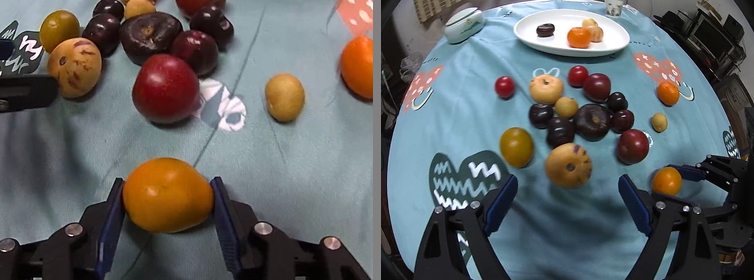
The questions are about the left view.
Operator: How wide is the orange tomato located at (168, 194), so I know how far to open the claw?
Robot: 1.6 inches
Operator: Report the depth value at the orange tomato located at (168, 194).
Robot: 3.8 inches
